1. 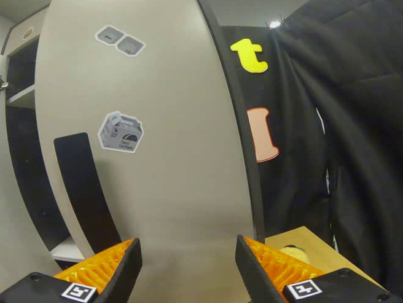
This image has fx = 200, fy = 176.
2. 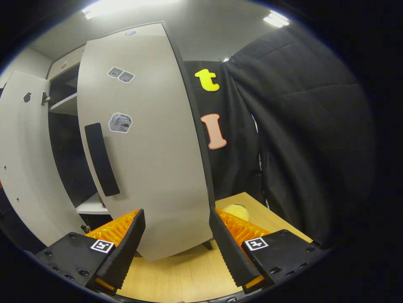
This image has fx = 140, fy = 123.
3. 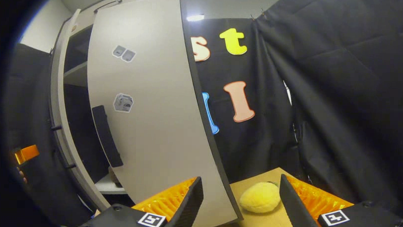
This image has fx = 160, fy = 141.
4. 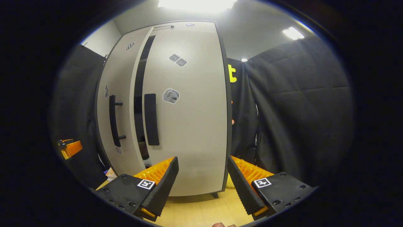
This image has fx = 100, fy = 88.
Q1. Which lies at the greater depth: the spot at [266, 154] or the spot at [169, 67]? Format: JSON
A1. {"estimate": "spot at [266, 154]"}

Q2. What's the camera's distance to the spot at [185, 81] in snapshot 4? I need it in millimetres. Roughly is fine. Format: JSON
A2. {"estimate_mm": 248}

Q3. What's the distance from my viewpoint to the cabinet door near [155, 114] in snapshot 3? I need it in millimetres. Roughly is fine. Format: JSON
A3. {"estimate_mm": 332}

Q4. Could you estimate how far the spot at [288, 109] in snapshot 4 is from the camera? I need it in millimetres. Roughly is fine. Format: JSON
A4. {"estimate_mm": 611}

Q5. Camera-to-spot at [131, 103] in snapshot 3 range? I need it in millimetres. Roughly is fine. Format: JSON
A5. {"estimate_mm": 318}

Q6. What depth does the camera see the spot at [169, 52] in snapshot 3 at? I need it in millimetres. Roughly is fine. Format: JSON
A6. {"estimate_mm": 337}

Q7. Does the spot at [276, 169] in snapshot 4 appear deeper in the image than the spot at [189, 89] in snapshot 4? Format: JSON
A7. {"estimate": true}

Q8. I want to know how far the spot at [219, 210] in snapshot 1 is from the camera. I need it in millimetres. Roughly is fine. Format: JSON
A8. {"estimate_mm": 264}

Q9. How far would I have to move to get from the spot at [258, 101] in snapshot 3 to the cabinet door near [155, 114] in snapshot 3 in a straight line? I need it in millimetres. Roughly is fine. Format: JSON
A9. {"estimate_mm": 976}

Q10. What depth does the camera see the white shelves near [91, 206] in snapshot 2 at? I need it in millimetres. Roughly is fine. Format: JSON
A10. {"estimate_mm": 315}

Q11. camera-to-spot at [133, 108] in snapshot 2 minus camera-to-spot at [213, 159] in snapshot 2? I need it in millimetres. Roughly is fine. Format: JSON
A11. {"estimate_mm": -860}

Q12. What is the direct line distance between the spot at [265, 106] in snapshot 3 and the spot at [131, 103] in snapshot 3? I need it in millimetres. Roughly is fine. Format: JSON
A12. {"estimate_mm": 1042}

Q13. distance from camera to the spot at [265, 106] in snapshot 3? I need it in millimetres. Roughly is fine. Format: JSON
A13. {"estimate_mm": 1141}

